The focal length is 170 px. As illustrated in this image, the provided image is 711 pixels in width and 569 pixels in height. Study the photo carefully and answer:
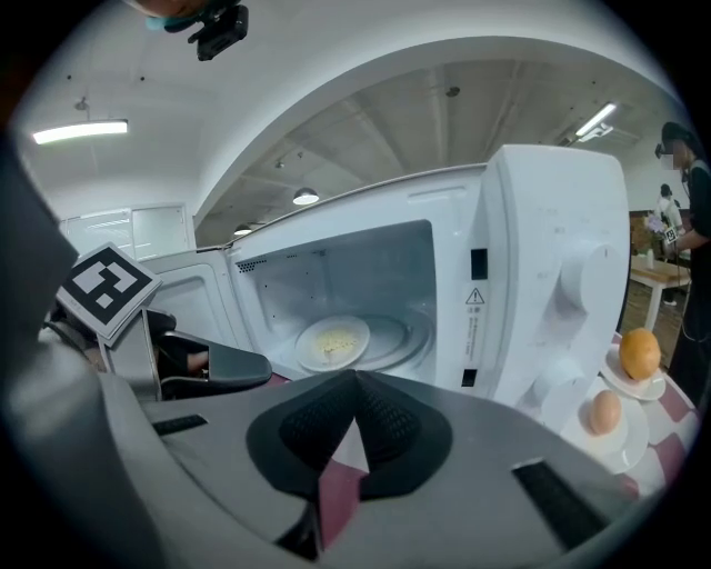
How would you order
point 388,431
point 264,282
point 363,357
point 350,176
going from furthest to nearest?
point 350,176
point 264,282
point 363,357
point 388,431

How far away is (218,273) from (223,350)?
0.174 metres

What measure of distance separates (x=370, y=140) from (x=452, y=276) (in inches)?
143.81

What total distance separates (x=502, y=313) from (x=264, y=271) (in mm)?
338

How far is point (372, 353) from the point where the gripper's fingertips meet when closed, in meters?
0.157

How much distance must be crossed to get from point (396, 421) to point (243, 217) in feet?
17.191

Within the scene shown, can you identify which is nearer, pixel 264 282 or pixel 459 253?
pixel 459 253

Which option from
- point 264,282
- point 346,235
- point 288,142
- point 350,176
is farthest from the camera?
point 350,176

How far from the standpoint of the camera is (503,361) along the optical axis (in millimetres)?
80

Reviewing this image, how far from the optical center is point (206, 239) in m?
3.302

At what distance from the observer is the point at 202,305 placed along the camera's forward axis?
20.2 centimetres

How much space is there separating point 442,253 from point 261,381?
0.166m

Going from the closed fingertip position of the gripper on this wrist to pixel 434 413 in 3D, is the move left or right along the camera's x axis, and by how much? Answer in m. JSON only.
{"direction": "right", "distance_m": 0.039}

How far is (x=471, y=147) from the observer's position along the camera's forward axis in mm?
2579

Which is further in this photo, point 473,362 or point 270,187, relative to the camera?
point 270,187

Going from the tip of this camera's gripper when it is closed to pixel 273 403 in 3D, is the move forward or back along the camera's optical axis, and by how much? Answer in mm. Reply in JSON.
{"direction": "back", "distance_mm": 47}

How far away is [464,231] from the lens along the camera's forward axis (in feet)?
0.328

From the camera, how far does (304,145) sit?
95.16 inches

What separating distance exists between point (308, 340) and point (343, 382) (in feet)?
0.757

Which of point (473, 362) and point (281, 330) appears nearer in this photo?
point (473, 362)

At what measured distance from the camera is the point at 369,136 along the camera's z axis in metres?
2.437

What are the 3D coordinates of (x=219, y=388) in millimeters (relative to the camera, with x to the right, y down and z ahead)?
(-93, 71, 87)

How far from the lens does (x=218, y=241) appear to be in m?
3.592

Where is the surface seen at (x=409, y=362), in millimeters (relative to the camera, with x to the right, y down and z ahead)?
(77, 107, 215)

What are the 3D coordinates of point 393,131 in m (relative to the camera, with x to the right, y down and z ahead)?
(0.712, -2.761, 2.345)

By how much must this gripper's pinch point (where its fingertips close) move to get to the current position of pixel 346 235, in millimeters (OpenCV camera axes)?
(0, -97, 36)

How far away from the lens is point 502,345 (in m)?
0.083
